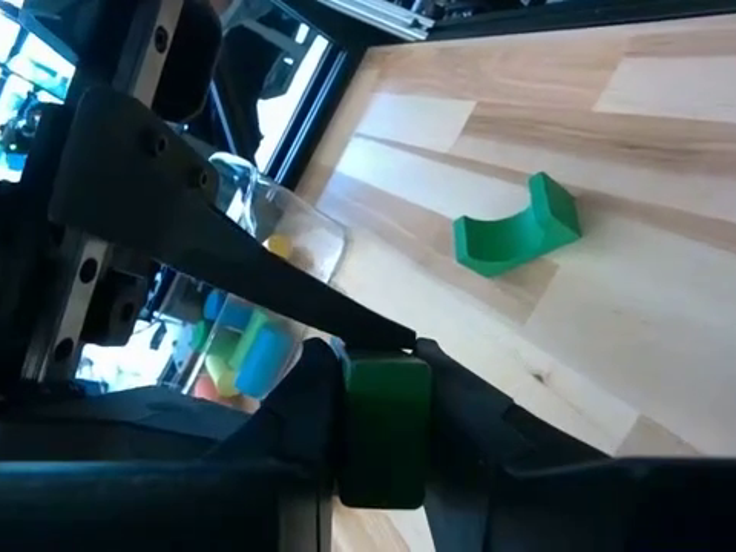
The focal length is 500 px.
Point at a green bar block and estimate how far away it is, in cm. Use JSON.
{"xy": [496, 244], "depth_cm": 28.8}
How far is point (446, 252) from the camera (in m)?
0.34
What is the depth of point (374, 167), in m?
0.45
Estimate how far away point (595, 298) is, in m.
0.24
